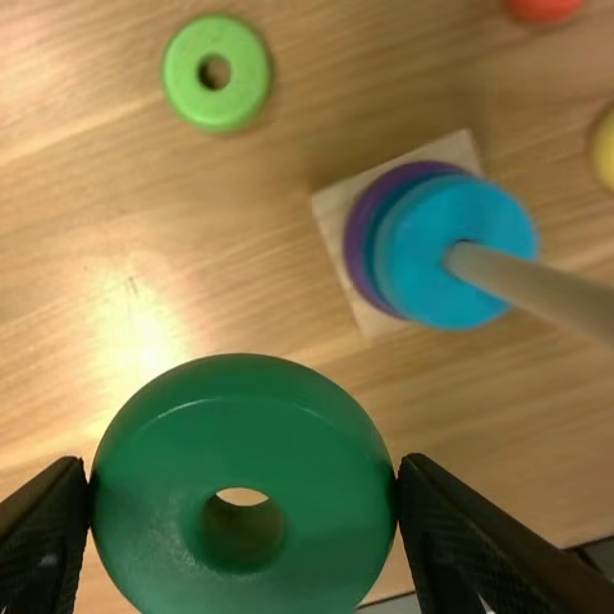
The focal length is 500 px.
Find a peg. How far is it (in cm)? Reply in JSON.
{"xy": [550, 294], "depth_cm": 13.2}
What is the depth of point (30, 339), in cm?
29.1
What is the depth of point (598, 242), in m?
0.27
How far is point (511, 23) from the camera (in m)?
0.25
